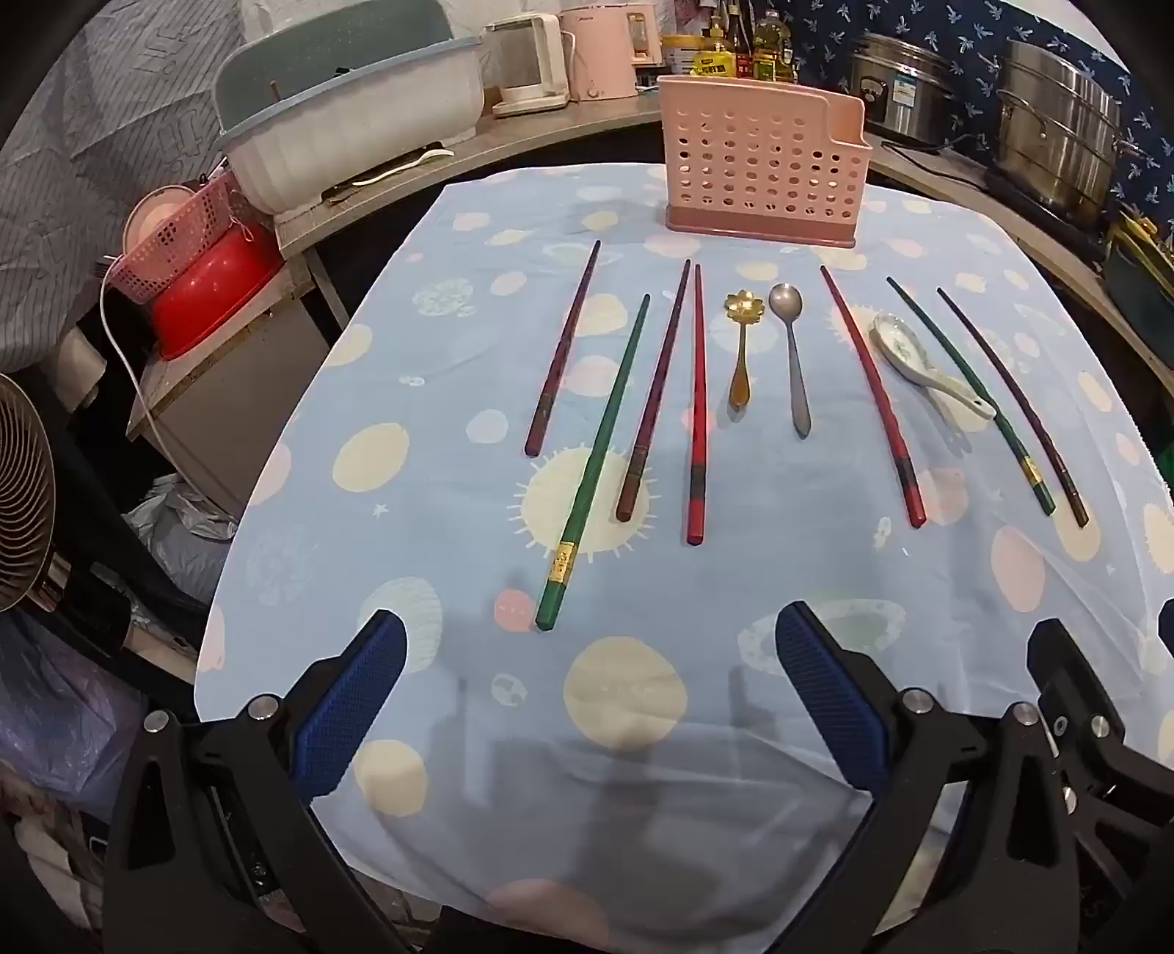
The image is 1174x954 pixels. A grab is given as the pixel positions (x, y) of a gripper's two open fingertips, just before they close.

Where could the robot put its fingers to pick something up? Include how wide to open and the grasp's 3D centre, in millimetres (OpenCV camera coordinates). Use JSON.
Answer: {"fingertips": [[743, 286], [828, 323]], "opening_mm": 71, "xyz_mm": [144, -126, 288]}

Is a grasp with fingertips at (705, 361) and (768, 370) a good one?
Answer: No

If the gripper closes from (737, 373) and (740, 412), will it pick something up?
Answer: No

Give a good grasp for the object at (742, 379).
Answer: [[711, 390], [766, 393]]

